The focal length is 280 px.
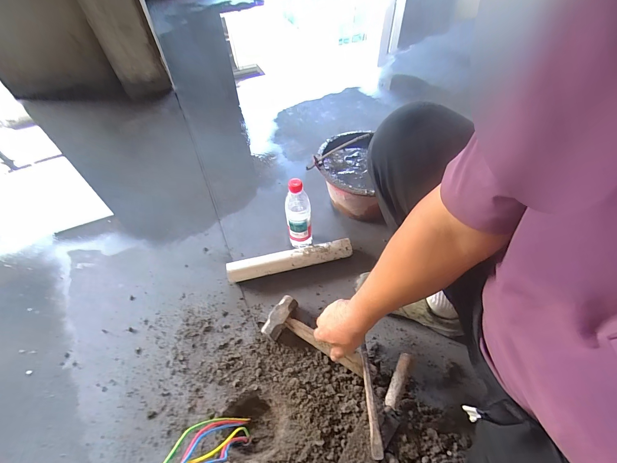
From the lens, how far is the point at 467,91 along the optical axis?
1.331m

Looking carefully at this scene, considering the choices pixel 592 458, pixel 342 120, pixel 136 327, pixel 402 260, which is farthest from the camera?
pixel 342 120

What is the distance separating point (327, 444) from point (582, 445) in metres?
0.420

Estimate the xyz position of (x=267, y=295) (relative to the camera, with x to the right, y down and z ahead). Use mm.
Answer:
(-104, 163, 710)

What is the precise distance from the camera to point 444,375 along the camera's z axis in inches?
23.05

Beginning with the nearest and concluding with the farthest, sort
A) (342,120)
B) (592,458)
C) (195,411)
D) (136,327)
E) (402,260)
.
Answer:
(592,458), (402,260), (195,411), (136,327), (342,120)

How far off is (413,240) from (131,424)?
25.08 inches

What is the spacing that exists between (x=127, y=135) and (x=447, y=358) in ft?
4.673

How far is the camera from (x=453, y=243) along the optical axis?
0.312 meters

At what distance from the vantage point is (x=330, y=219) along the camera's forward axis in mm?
853

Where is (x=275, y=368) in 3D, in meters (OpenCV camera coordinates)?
(-0.071, 0.295, 0.602)

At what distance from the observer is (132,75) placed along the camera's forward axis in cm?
129.6

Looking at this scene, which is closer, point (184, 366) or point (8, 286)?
point (184, 366)

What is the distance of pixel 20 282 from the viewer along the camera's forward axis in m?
0.755

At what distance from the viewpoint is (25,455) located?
0.530m

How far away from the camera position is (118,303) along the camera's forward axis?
2.319 feet

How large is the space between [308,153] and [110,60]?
3.409 ft

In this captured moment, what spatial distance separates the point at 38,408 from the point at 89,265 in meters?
0.345

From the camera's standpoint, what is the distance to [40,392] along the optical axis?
1.946 ft

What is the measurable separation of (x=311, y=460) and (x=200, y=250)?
22.22 inches

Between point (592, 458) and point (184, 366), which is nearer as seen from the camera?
point (592, 458)

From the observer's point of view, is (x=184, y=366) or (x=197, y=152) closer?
(x=184, y=366)

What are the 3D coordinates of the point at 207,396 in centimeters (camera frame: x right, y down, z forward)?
(-20.6, 33.8, 57.3)
